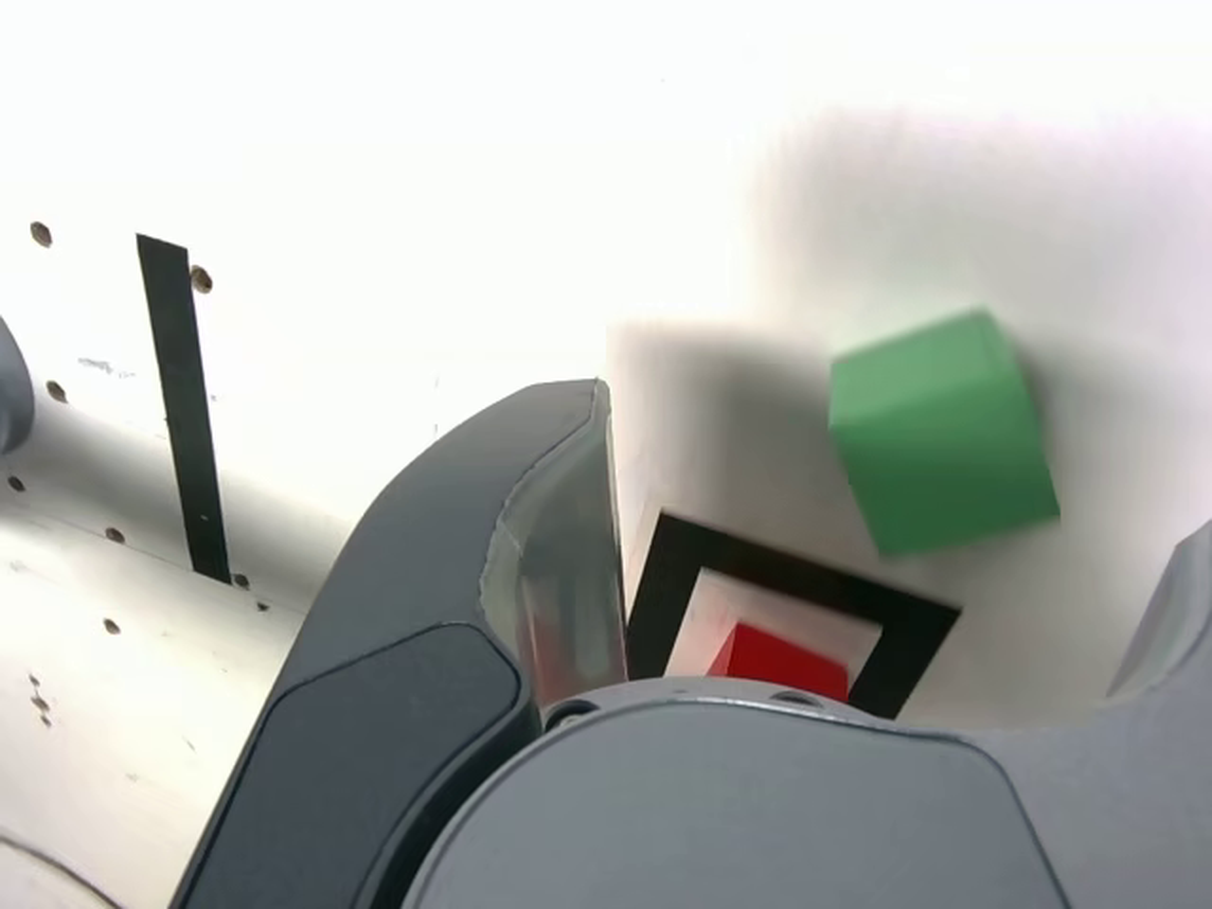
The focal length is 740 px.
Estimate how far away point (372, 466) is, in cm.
26.4
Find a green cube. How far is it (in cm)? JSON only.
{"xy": [932, 411], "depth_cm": 15.7}
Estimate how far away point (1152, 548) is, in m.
0.199
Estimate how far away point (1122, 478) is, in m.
0.192
